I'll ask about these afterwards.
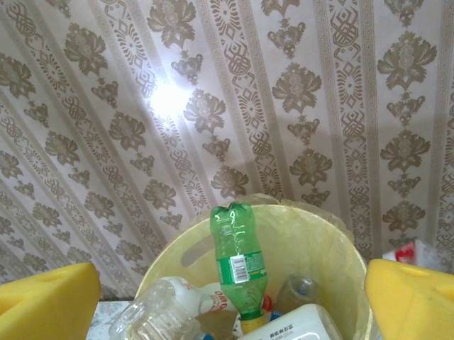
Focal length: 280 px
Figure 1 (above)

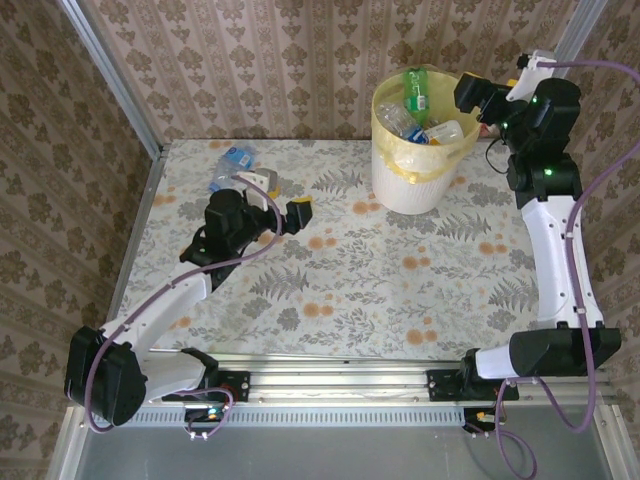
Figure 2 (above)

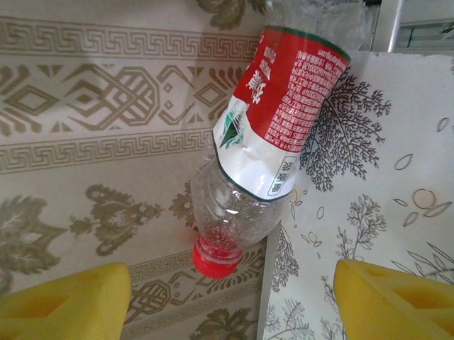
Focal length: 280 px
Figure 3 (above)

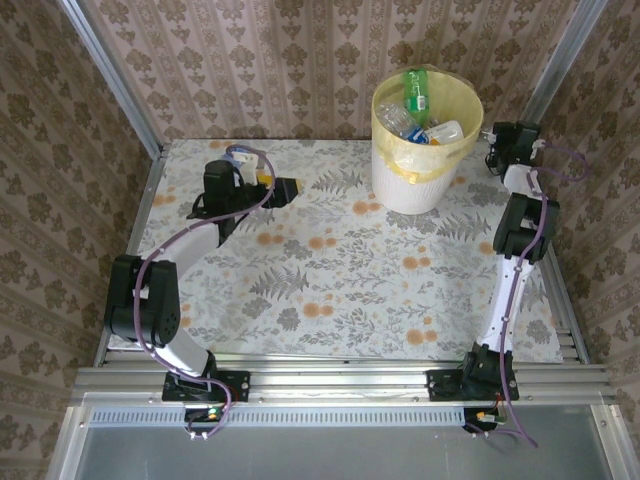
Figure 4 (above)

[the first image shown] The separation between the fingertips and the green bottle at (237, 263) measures 254 mm.
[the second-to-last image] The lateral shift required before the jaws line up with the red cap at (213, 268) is 10 mm left.
